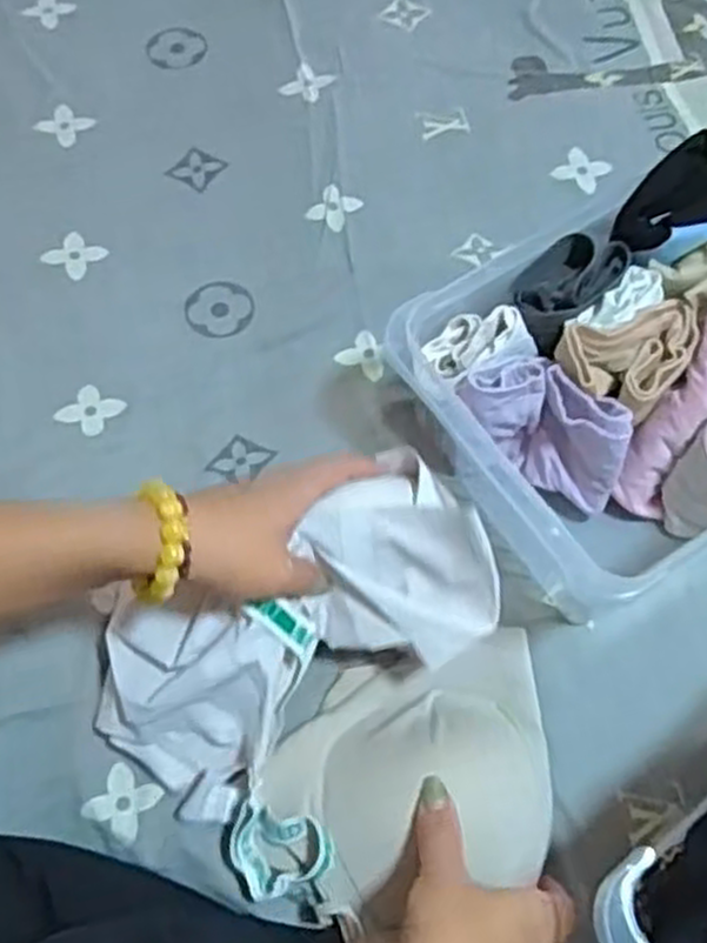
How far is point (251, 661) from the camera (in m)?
0.52
